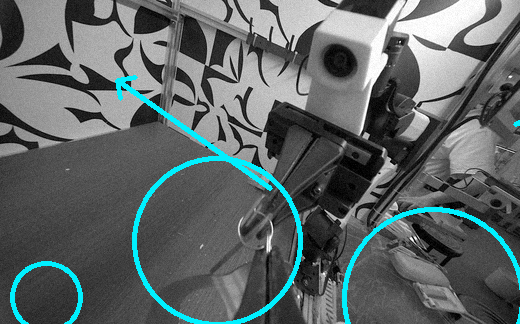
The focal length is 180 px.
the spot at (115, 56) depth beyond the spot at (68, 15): 5.3 inches
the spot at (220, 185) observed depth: 24.7 inches
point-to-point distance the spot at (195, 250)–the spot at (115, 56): 24.7 inches
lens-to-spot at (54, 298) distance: 10.8 inches
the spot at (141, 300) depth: 12.1 inches
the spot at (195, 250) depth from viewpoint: 16.1 inches
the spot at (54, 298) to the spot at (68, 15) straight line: 23.0 inches
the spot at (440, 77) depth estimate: 22.1 inches
